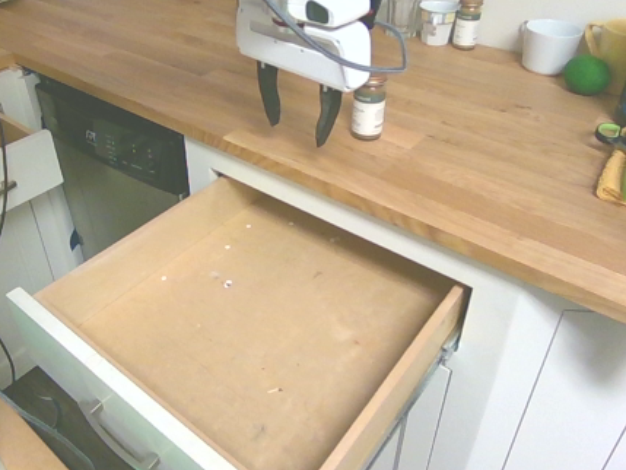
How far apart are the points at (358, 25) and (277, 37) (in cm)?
11.1
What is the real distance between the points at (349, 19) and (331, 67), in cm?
6.3
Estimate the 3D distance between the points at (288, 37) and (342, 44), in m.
0.092
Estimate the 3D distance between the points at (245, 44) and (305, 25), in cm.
12.7
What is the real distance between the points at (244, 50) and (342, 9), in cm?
18.6
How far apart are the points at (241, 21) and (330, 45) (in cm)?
14.7
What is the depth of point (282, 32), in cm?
70.4
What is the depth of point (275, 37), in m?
0.713
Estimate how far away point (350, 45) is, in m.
0.632
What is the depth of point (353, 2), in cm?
63.1
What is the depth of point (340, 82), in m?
0.665
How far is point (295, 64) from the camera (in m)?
0.707
